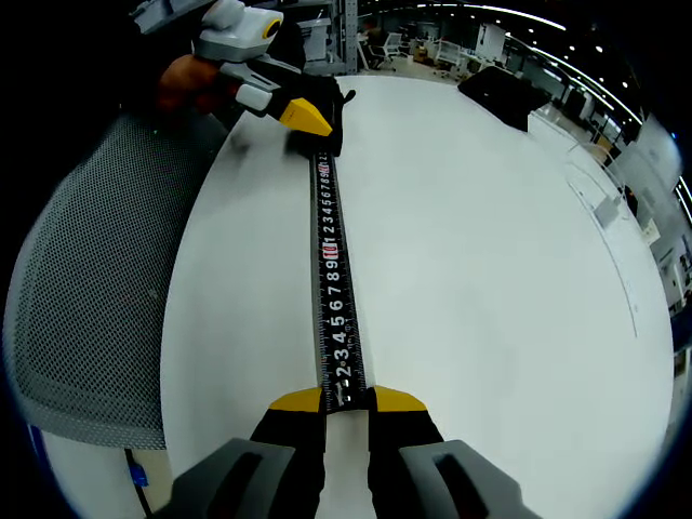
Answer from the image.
Tell me the distance between point column 194, row 213 and point column 394, row 94. Give it in centimetres.
Answer:
38.3
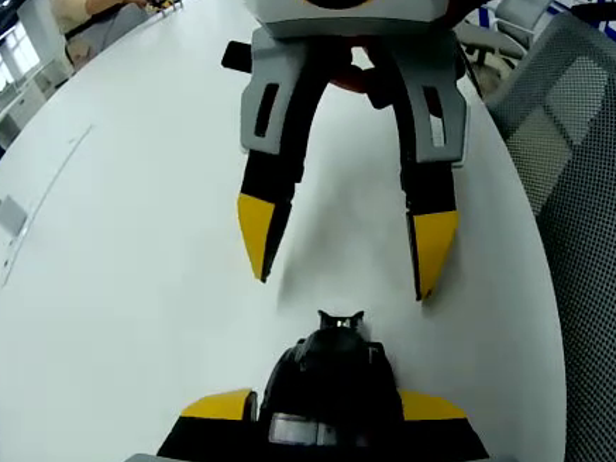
Tell me the distance between point column 234, row 80 and point column 537, row 219. Give it in centimetres.
Answer:
40.0
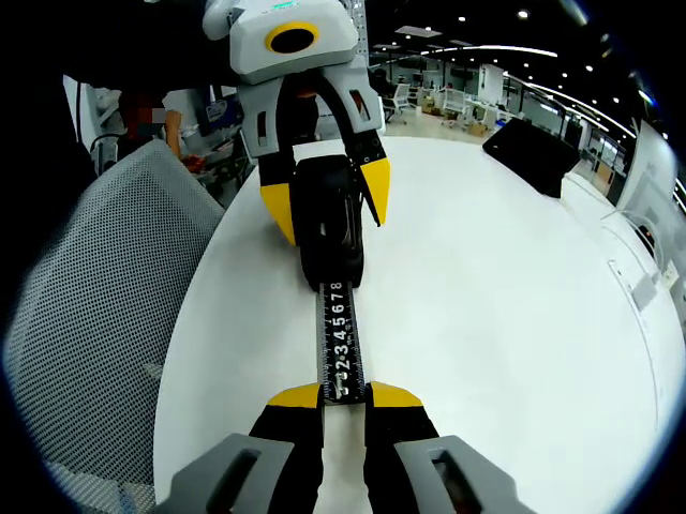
Tell me the distance between point column 199, row 320 and point column 306, row 305. Give it in centimetres.
Answer:
9.9
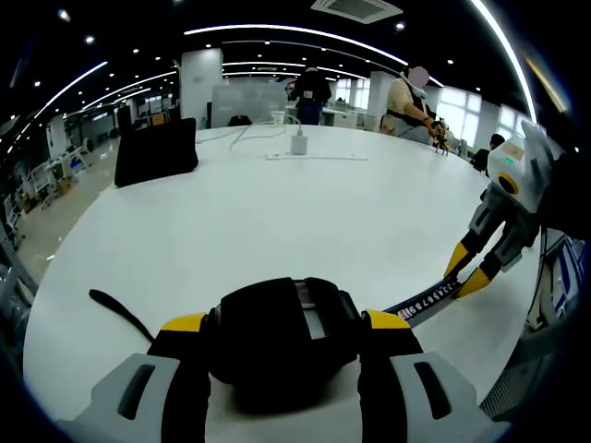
Tell me the distance between point column 400, row 254 and point column 205, row 144. Give it in centimetres.
Answer:
69.4
